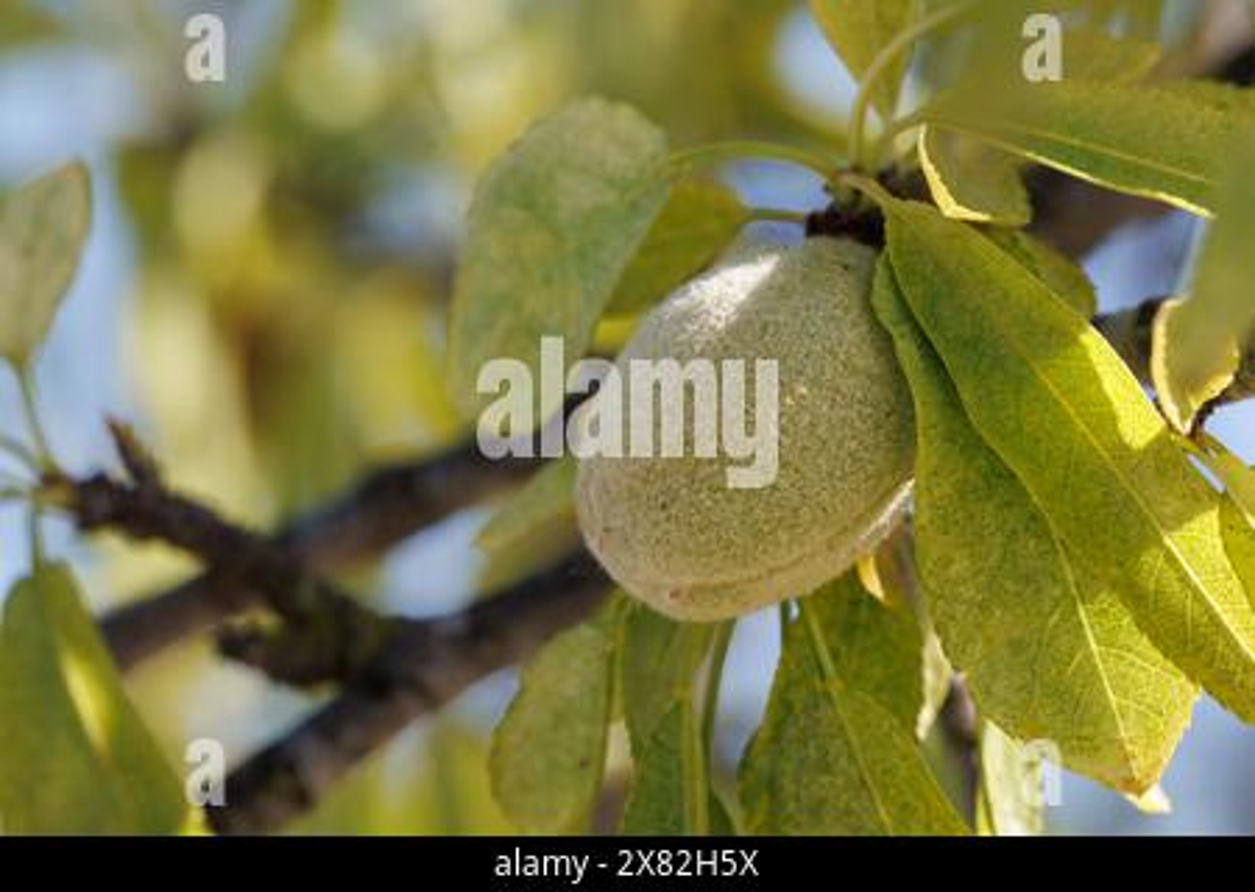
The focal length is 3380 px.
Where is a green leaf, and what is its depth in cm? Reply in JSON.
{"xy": [1027, 597], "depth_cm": 27.7}
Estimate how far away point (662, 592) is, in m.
0.291
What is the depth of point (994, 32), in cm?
29.8
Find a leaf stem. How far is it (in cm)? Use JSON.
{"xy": [751, 151], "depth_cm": 31.1}
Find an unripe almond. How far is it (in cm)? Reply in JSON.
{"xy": [815, 441], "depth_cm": 28.2}
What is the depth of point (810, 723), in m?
0.313
